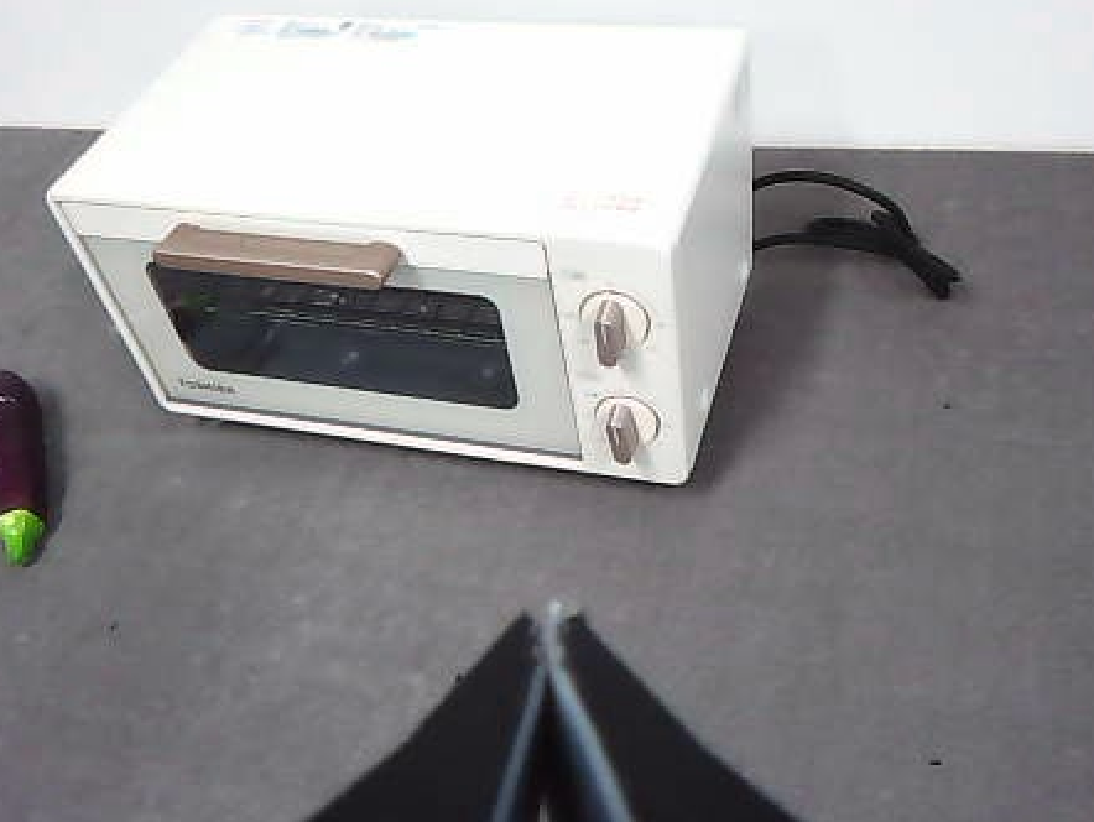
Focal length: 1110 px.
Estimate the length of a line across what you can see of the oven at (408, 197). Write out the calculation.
Real size ≈ 26.5 cm
Opposite edges: (401, 444), (414, 23)
Apparent size = √((414 - 401)² + (444 - 23)²) = 421 px
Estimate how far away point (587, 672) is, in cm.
11.2
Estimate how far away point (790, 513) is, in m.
0.666
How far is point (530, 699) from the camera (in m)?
0.105
